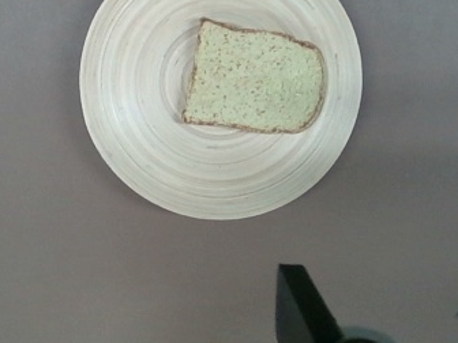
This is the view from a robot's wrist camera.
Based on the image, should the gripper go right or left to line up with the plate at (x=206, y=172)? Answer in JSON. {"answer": "right"}
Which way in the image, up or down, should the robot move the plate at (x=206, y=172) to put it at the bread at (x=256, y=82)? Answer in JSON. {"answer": "up"}
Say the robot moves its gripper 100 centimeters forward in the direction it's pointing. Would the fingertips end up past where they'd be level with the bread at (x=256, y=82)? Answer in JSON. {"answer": true}
